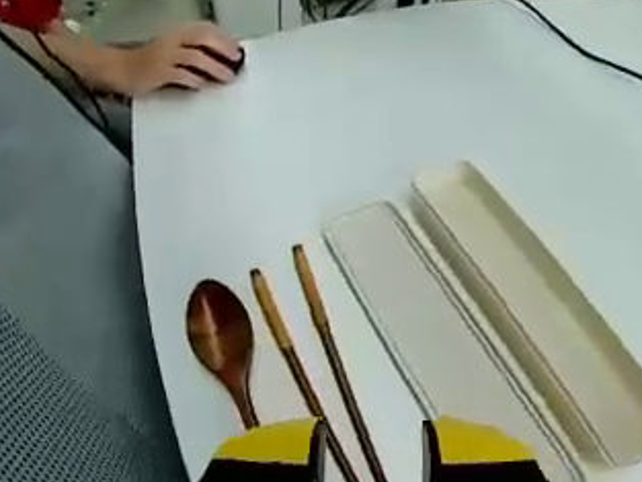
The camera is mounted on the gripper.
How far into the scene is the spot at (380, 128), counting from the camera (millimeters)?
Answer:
It's about 377 millimeters away.
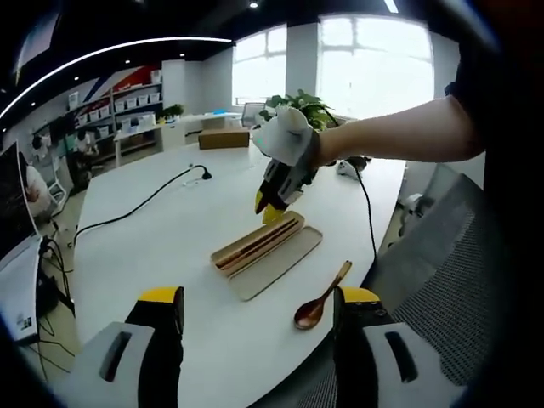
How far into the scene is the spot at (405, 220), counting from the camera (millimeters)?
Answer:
It's about 1110 millimeters away.
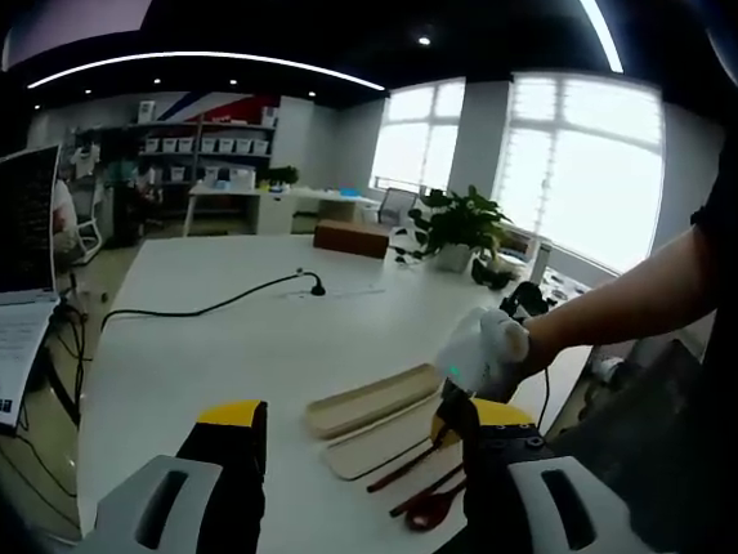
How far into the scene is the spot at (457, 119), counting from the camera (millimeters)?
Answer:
It's about 2982 millimeters away.
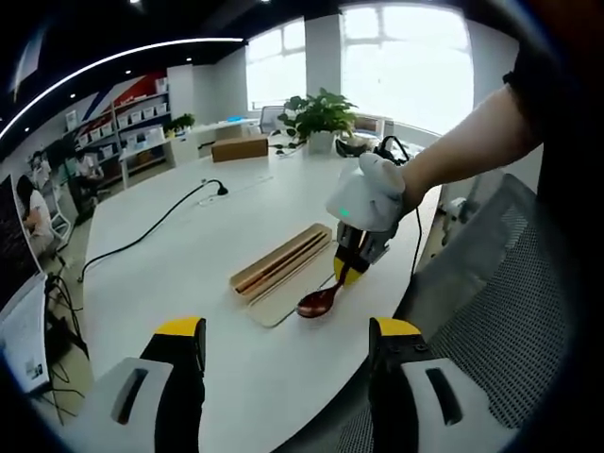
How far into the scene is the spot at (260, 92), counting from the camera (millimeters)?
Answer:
It's about 3465 millimeters away.
